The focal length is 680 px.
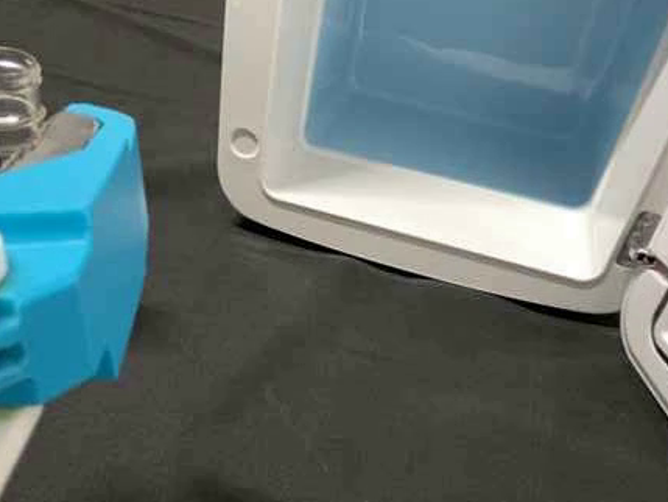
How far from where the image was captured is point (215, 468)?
0.284 meters

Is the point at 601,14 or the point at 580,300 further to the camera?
the point at 601,14

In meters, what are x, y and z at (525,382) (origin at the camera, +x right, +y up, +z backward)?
(0.099, -0.068, -0.355)

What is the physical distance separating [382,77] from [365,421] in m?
0.339

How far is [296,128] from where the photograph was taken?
1.502 ft

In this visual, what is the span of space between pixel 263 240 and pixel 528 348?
0.173 m

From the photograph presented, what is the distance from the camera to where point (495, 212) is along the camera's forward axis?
0.444 meters

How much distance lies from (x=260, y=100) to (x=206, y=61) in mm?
327

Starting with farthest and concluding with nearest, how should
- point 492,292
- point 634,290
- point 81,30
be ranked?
point 81,30 → point 492,292 → point 634,290

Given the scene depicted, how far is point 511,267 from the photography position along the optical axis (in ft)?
1.319

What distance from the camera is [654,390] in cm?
35.4

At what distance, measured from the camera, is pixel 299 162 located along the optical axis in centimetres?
45.9

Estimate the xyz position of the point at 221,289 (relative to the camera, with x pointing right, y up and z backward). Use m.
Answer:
(-0.065, -0.022, -0.387)

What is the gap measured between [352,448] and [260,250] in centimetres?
16.1

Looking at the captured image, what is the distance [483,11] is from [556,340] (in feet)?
0.902

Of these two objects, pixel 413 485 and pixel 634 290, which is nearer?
pixel 413 485

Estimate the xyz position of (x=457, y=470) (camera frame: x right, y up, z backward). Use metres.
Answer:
(0.054, -0.097, -0.302)

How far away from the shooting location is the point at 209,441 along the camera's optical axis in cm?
29.5

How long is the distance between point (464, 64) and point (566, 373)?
0.284 meters

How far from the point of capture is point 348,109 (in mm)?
541

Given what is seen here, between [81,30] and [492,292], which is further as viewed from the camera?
[81,30]

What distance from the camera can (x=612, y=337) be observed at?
1.299 ft

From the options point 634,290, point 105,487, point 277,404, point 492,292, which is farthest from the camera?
point 492,292
